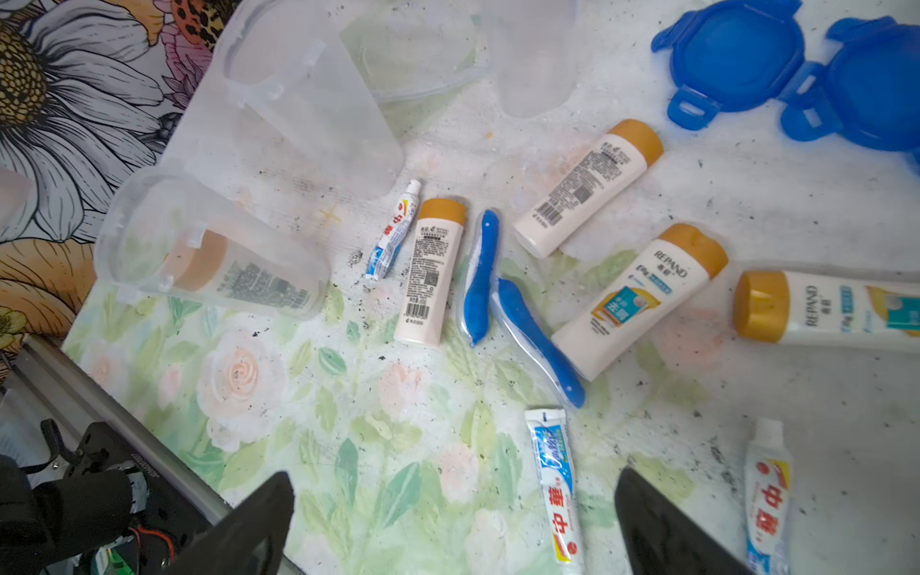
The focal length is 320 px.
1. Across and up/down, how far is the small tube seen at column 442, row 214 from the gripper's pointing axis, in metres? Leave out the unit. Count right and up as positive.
[-0.010, 0.027]
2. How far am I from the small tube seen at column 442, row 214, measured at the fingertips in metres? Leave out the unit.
0.213
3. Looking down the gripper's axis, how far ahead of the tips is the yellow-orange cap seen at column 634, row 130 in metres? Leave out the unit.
0.208
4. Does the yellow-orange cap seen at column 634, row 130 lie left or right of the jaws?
right
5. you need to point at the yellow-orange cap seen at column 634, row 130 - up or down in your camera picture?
up
